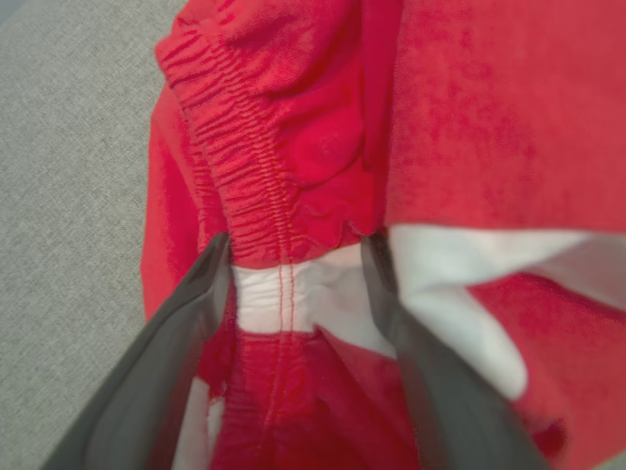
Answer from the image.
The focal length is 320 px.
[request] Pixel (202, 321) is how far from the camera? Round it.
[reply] 8 centimeters
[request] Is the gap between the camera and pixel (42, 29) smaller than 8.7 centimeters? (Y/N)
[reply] N
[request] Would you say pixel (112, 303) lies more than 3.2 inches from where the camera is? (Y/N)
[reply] Y
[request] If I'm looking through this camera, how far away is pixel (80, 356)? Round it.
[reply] 12 centimeters
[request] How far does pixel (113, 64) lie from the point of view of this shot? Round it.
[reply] 15 centimeters
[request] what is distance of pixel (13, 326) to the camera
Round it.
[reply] 12 centimeters
